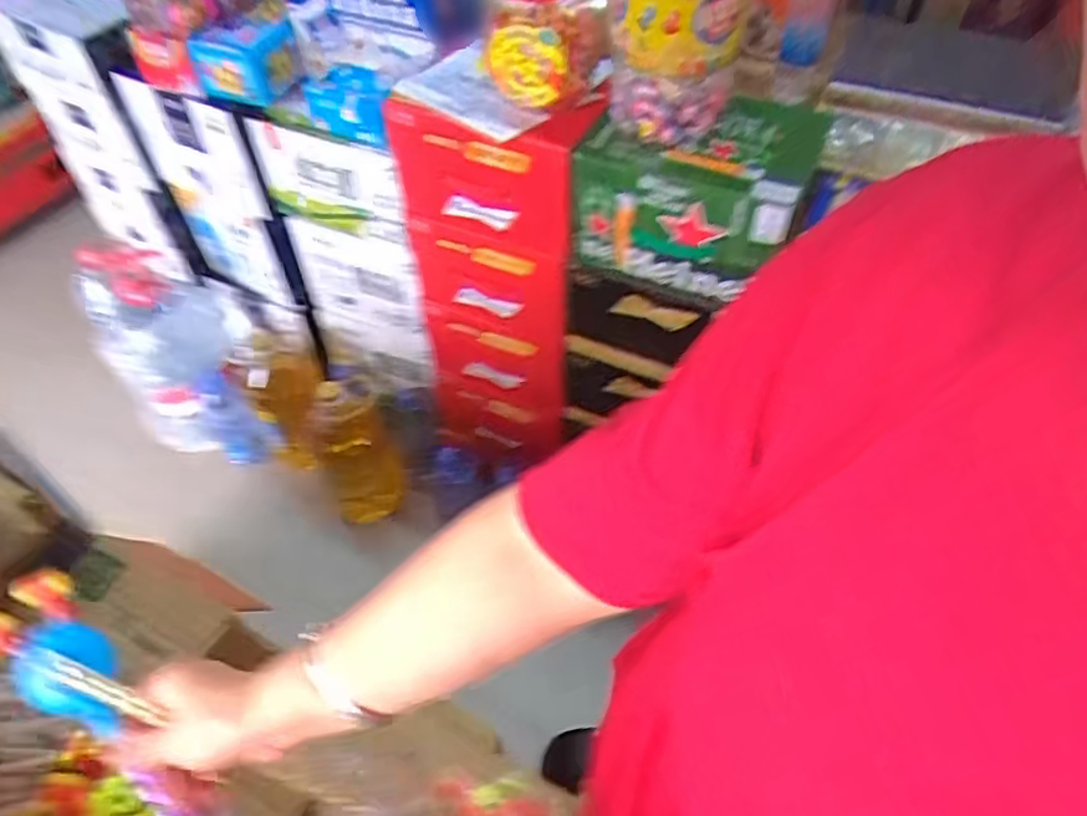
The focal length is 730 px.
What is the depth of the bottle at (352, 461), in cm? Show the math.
Opposite edges: (328, 380), (380, 521)
True span ~ 29.8 cm
Span in pixels = sqrt((380 - 328)**2 + (521 - 380)**2) = 150 px
Distance = focal length * true span / span in pixels = 730 * 29.8 / 150 = 145.0 cm
